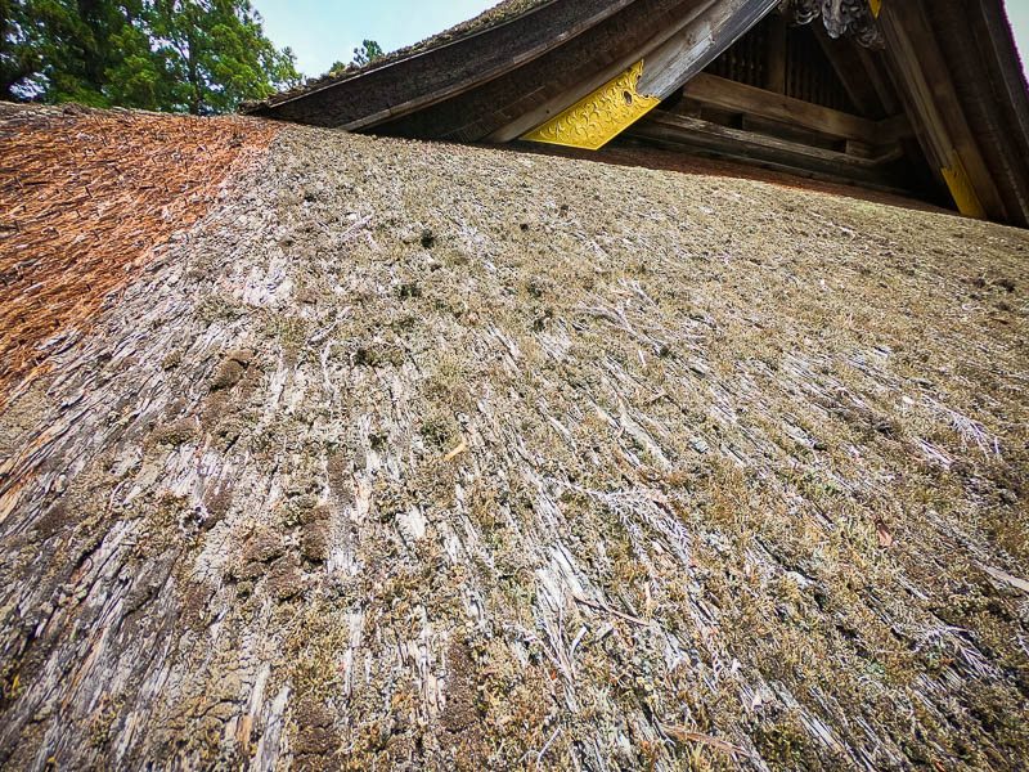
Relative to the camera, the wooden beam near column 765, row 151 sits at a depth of 9.0 feet.
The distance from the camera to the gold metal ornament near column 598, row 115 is 7.2 feet.
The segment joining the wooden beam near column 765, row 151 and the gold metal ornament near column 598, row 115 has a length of 4.0 feet.
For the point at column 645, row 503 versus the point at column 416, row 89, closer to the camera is the point at column 645, row 503.
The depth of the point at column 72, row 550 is 2.4 feet.
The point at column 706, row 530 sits 2.7 feet from the camera.
